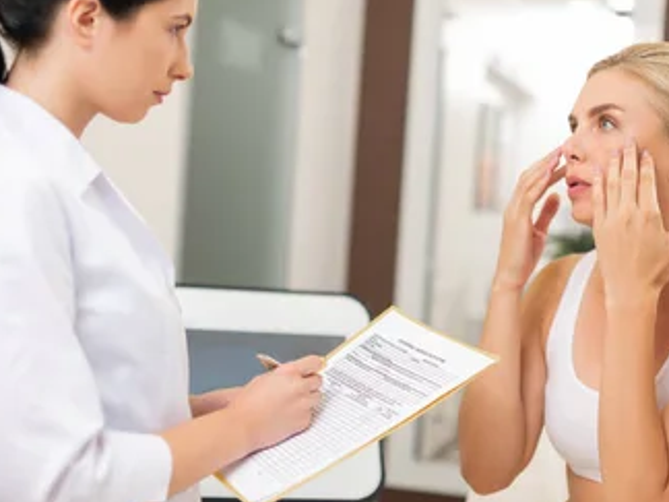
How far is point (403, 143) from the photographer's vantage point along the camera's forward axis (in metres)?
4.09

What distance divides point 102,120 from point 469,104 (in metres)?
1.83

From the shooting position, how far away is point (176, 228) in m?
2.92

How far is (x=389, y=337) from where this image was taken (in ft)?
4.06

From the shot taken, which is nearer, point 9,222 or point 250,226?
point 9,222

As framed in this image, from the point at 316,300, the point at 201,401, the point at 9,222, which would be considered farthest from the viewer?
the point at 316,300

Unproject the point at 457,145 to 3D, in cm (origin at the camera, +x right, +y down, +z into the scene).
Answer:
(45, -38, 399)

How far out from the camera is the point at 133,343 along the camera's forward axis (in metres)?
1.03

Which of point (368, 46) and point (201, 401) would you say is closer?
point (201, 401)

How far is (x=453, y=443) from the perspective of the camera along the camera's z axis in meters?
3.94

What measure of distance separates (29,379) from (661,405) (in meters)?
0.83

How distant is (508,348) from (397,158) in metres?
2.61

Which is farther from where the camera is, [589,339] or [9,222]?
[589,339]

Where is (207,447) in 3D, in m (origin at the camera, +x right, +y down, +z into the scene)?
(-0.12, 0.18, 1.02)

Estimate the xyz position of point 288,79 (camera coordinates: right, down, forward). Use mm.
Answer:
(-151, -564, 3677)

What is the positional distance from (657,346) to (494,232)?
2.55m

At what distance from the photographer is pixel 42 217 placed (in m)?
0.96

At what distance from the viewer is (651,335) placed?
1.29 m

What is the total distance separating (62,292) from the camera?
95 centimetres

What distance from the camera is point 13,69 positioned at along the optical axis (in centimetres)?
109

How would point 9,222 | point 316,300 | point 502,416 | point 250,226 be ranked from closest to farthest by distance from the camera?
point 9,222, point 502,416, point 316,300, point 250,226

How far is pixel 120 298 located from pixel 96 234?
61mm

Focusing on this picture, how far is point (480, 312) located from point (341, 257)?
57 centimetres
